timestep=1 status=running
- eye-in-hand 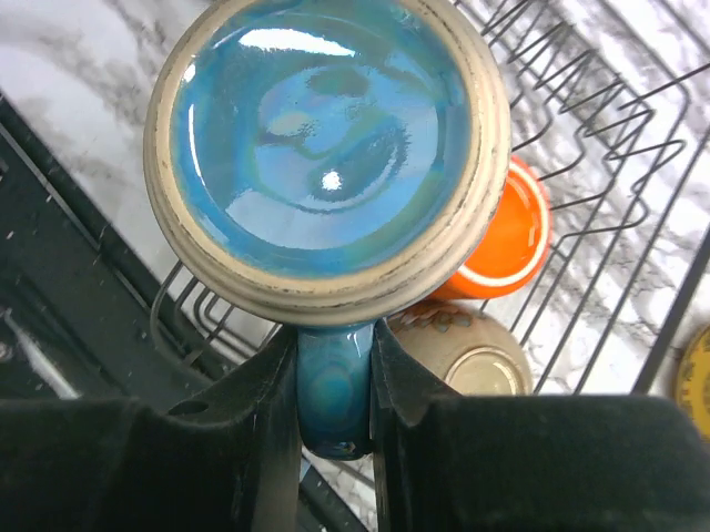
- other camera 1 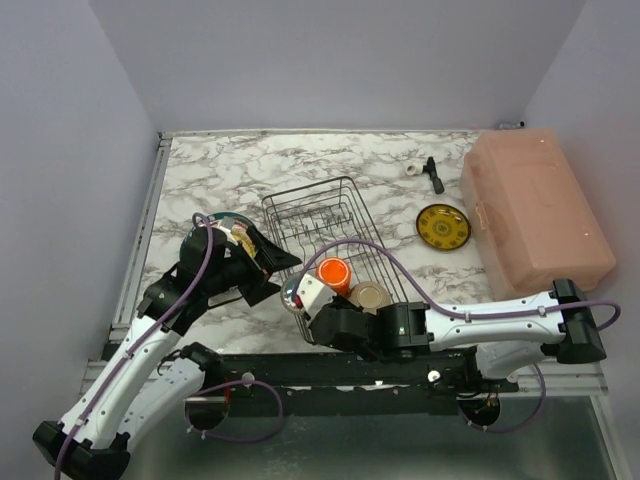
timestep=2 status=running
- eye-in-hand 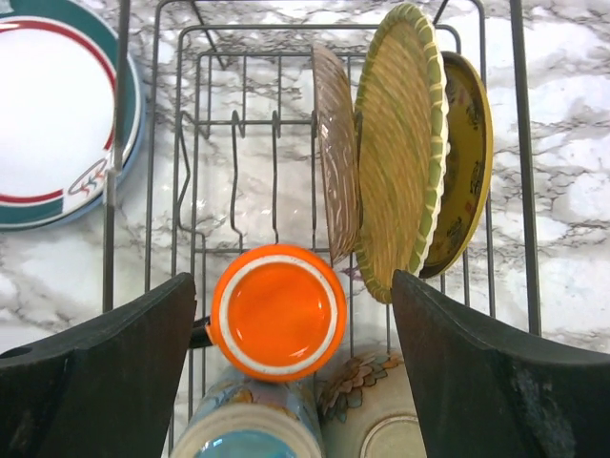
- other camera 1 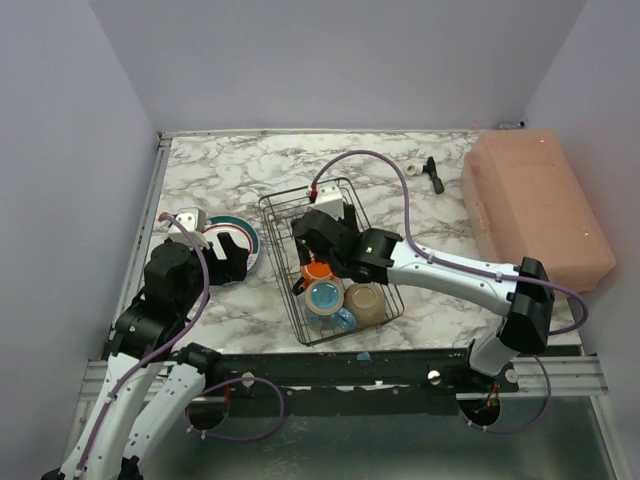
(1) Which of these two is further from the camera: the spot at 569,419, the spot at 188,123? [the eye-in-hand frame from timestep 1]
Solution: spot at 188,123
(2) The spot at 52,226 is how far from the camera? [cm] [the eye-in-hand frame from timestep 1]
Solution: 26.6
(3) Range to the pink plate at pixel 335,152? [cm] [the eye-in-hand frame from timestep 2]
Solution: 20.0
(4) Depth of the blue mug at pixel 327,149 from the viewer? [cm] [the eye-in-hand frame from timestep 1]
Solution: 9.5
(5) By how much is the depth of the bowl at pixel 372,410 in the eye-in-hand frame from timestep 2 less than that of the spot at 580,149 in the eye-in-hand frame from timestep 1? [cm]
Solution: 14.6
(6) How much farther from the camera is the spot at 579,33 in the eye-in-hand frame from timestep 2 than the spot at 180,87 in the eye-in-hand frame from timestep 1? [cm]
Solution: 25.2
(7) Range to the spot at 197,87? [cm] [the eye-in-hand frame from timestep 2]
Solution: 34.3
